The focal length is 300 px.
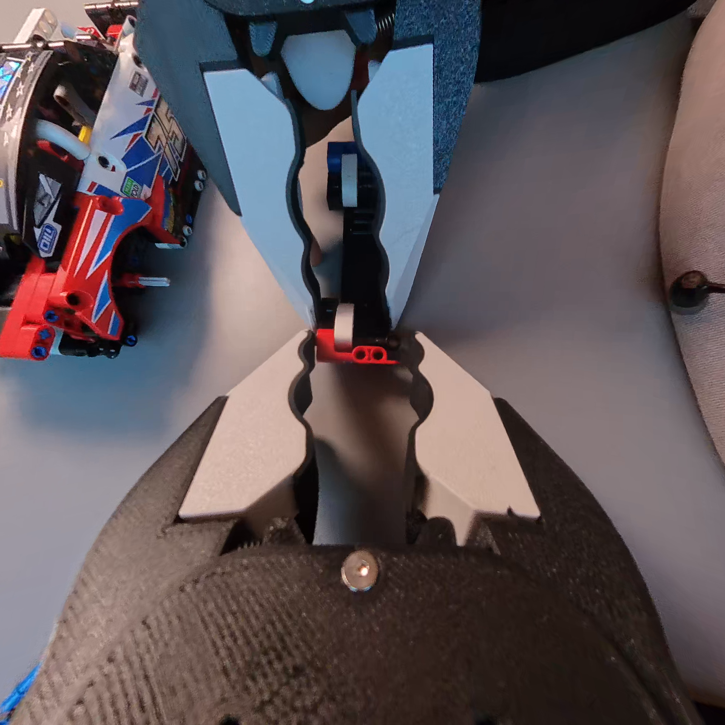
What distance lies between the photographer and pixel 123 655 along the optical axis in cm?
4.1

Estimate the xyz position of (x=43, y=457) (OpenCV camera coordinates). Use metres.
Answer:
(-0.171, 0.051, 0.163)

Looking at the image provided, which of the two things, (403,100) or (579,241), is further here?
(579,241)

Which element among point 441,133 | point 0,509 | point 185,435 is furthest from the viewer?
point 0,509

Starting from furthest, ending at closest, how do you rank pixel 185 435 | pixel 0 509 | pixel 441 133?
pixel 0 509 → pixel 441 133 → pixel 185 435

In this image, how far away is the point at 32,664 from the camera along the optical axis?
14.0 centimetres

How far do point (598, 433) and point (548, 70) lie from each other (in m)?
0.219

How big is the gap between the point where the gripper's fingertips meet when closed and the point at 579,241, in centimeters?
12.7

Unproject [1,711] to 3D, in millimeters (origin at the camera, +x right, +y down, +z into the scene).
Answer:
(-158, 153, 133)

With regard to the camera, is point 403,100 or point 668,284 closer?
point 403,100

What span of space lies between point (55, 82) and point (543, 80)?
0.279 m

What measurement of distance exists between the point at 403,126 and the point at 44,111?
20.9 centimetres

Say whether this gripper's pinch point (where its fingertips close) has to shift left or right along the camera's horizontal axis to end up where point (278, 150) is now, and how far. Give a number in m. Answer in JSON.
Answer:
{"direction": "left", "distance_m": 0.029}

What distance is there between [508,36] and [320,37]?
0.149 metres

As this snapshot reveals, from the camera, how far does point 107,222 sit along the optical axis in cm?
14.1

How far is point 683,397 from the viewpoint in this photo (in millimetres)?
140

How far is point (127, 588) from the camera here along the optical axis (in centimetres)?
5.1

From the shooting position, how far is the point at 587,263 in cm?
15.9

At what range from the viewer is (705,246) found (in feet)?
0.432

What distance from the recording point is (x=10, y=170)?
0.122m

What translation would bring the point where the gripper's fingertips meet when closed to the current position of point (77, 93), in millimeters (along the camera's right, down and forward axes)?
(-160, -136, 18)

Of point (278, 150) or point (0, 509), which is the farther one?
point (0, 509)

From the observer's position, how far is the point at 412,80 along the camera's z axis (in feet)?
0.312

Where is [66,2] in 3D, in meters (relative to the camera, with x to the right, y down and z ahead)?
(-0.245, -0.299, 0.252)

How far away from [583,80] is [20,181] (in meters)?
0.297

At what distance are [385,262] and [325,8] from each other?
7.6cm

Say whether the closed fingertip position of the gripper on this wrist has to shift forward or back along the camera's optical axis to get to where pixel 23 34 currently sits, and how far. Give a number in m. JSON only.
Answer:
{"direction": "forward", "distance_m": 0.020}
